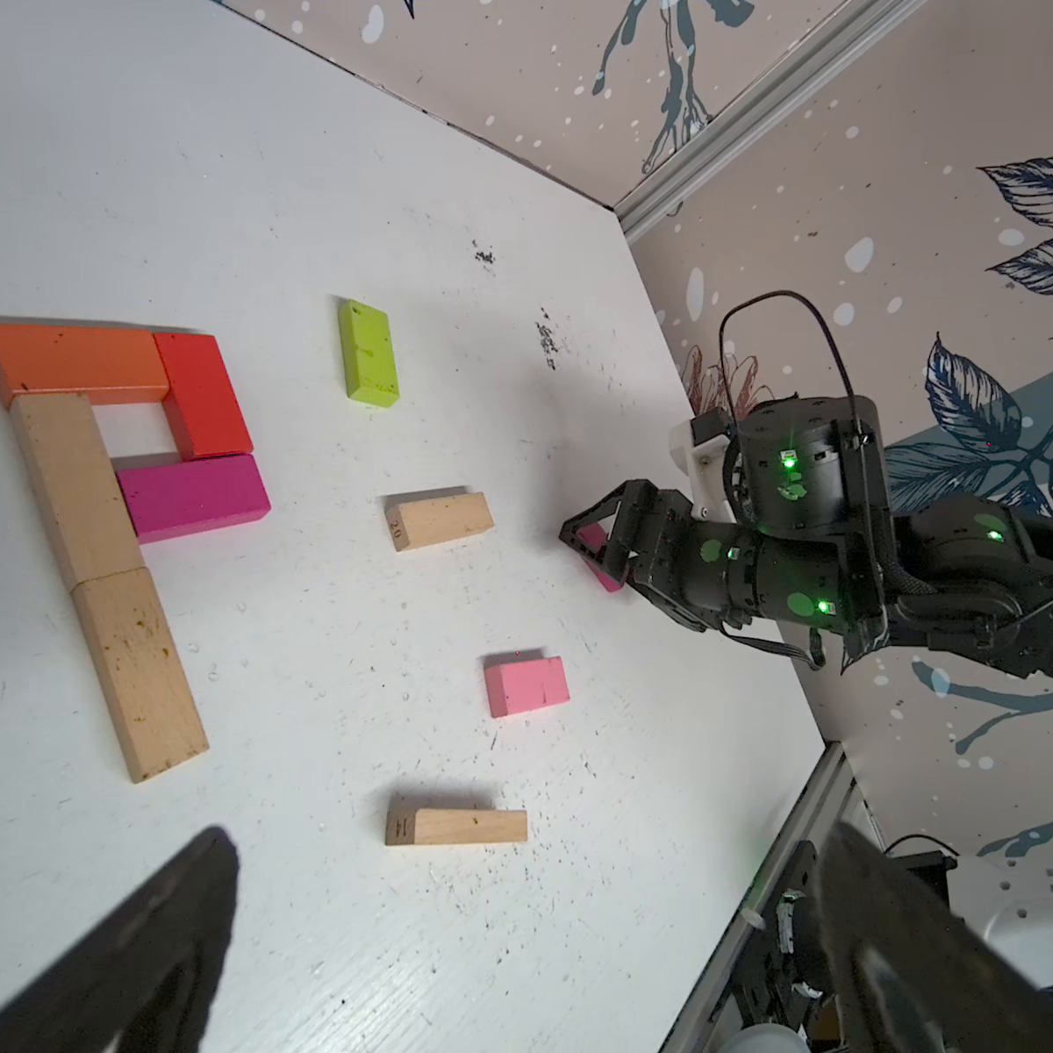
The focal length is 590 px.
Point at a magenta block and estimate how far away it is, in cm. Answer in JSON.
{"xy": [196, 495], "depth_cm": 26.9}
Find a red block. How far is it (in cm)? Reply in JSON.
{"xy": [203, 411], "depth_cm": 28.4}
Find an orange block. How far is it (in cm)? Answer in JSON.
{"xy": [103, 363], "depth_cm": 25.9}
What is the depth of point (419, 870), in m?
0.300
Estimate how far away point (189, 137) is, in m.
0.352
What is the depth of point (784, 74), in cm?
70.7
